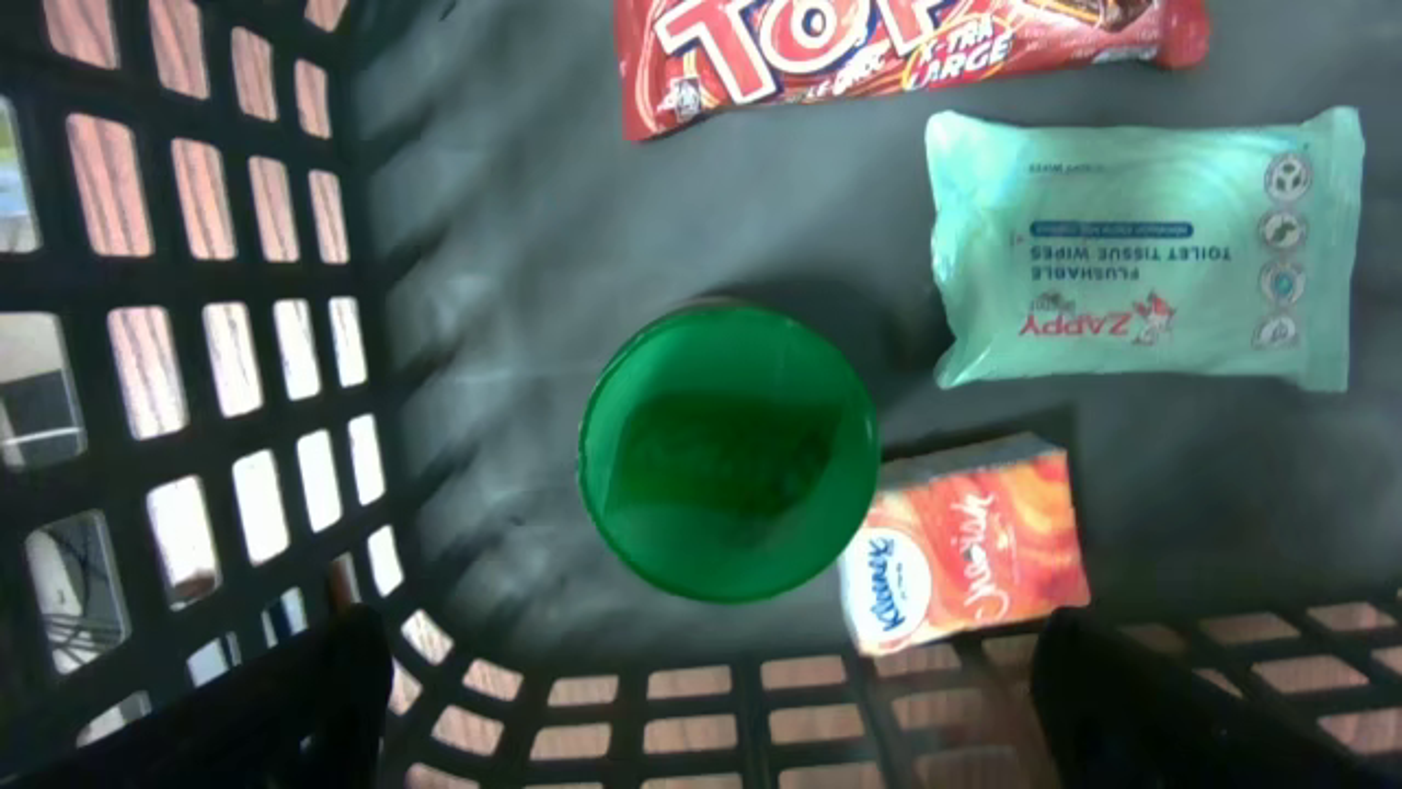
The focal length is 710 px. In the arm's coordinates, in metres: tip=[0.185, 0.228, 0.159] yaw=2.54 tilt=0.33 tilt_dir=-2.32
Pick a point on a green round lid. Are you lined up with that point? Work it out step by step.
Green round lid: pixel (728, 448)
Spot straight below the gripper: (686, 512)
Gap right in the image ≈ 0.008 m
Gap up in the image ≈ 0.014 m
Image right, in the arm's axes = (cos(yaw), sin(yaw)) = (cos(2.54), sin(2.54)) = (-0.824, 0.566)
Image up, in the arm's axes = (-sin(yaw), cos(yaw)) = (-0.566, -0.824)
Move = gap right × image right + gap up × image up = 0.008 × (-0.824, 0.566) + 0.014 × (-0.566, -0.824) = (-0.015, -0.007) m
New position = tip + move = (0.185, 0.228) + (-0.015, -0.007) = (0.170, 0.221) m
Distance to move = √((-0.015)² + (-0.007)²) = 0.017 m
Lined up (within 0.02 m)? 0.017 < 0.02, so yes
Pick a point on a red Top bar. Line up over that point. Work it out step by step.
Red Top bar: pixel (899, 53)
Spot straight below the gripper: (686, 512)
Gap right in the image ≈ 0.064 m
Gap up in the image ≈ 0.120 m
Image right, in the arm's axes = (cos(yaw), sin(yaw)) = (cos(2.54), sin(2.54)) = (-0.824, 0.566)
Image up, in the arm's axes = (-sin(yaw), cos(yaw)) = (-0.566, -0.824)
Move = gap right × image right + gap up × image up = 0.064 × (-0.824, 0.566) + 0.120 × (-0.566, -0.824) = (-0.121, -0.063) m
New position = tip + move = (0.185, 0.228) + (-0.121, -0.063) = (0.064, 0.165) m
Distance to move = √((-0.121)² + (-0.063)²) = 0.136 m
Lined up already (within 0.02 m)? 0.136 ≥ 0.02, so no
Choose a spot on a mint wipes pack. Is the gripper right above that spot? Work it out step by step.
Mint wipes pack: pixel (1140, 250)
Spot straight below the gripper: (686, 512)
Gap right in the image ≈ 0.135 m
Gap up in the image ≈ 0.063 m
Image right, in the arm's axes = (cos(yaw), sin(yaw)) = (cos(2.54), sin(2.54)) = (-0.824, 0.566)
Image up, in the arm's axes = (-sin(yaw), cos(yaw)) = (-0.566, -0.824)
Move = gap right × image right + gap up × image up = 0.135 × (-0.824, 0.566) + 0.063 × (-0.566, -0.824) = (-0.147, 0.024) m
New position = tip + move = (0.185, 0.228) + (-0.147, 0.024) = (0.038, 0.252) m
Distance to move = √((-0.147)² + 0.024²) = 0.149 m
Lined up (within 0.02 m)? 0.149 ≥ 0.02, so no
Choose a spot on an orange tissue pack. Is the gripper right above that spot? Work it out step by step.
Orange tissue pack: pixel (962, 546)
Spot straight below the gripper: (686, 512)
Gap right in the image ≈ 0.087 m
Gap up in the image ≈ -0.028 m
Image right, in the arm's axes = (cos(yaw), sin(yaw)) = (cos(2.54), sin(2.54)) = (-0.824, 0.566)
Image up, in the arm's axes = (-sin(yaw), cos(yaw)) = (-0.566, -0.824)
Move = gap right × image right + gap up × image up = 0.087 × (-0.824, 0.566) + (-0.028) × (-0.566, -0.824) = (-0.056, 0.072) m
New position = tip + move = (0.185, 0.228) + (-0.056, 0.072) = (0.129, 0.300) m
Distance to move = √((-0.056)² + 0.072²) = 0.091 m
Lined up (within 0.02 m)? 0.091 ≥ 0.02, so no
